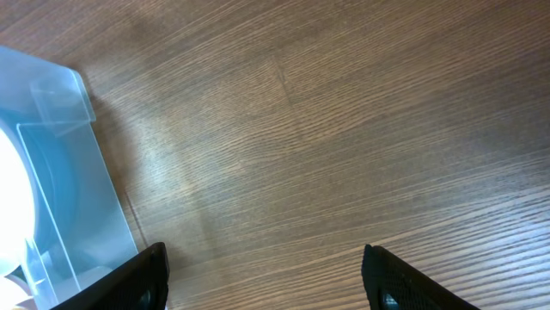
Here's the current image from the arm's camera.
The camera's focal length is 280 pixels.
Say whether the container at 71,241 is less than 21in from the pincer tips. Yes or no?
yes
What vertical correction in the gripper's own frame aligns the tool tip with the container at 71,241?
4.1in down
